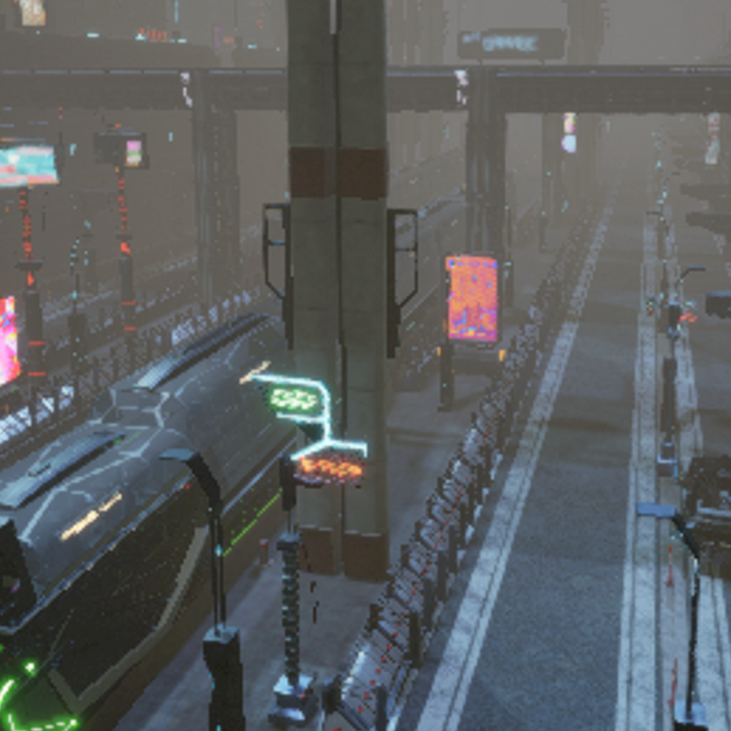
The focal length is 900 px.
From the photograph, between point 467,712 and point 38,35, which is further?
point 38,35

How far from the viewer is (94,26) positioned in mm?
72909

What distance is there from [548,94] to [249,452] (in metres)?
21.5

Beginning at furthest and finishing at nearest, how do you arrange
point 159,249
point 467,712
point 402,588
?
point 159,249
point 402,588
point 467,712

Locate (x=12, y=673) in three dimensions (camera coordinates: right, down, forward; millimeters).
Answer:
(-5428, 4607, 15159)

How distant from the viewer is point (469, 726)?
694 inches

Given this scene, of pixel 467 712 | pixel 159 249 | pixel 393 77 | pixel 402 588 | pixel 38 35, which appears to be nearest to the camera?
pixel 467 712

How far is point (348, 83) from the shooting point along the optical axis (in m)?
18.6

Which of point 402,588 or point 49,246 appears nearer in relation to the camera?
point 402,588

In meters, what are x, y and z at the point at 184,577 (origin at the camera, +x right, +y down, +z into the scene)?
(-3.76, 4.28, 20.19)

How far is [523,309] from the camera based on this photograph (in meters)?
45.8

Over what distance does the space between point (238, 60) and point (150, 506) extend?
218ft

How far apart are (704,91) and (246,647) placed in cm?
2803

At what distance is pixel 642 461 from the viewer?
92.7 feet

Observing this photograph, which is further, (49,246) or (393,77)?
(49,246)

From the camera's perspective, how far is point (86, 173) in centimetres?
5564

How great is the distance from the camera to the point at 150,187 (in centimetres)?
6314

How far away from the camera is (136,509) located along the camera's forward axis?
18.2m

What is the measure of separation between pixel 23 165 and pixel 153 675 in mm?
19271

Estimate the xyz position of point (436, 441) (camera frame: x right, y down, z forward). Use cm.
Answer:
(239, 224, 3003)

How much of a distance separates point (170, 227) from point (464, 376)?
37.1 metres

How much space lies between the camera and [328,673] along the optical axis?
19195 mm

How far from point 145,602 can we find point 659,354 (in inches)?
1034
